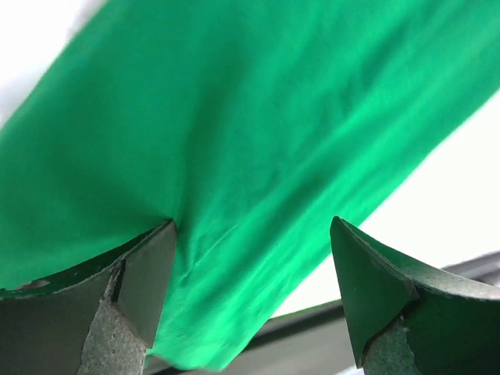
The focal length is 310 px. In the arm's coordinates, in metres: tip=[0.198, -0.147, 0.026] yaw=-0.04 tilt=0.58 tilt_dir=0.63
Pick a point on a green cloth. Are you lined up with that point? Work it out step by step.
Green cloth: at (248, 121)
Going straight down, the gripper lands at: (239, 212)
Error right in the image ≈ 0.008 m
Error up in the image ≈ 0.046 m
Image right, in the arm's axes = (cos(yaw), sin(yaw)) = (cos(-0.04), sin(-0.04)) = (0.999, -0.040)
Image up, in the arm's axes = (-sin(yaw), cos(yaw)) = (0.040, 0.999)
Move = error right * image right + error up * image up = 0.008 * (0.999, -0.040) + 0.046 * (0.040, 0.999) = (0.010, 0.046) m
New position = tip + move = (0.198, -0.147) + (0.010, 0.046) = (0.208, -0.101) m
Length of the move = sqrt(0.010^2 + 0.046^2) = 0.047 m
Lined up (within 0.02 m)? 0.047 >= 0.02, so no
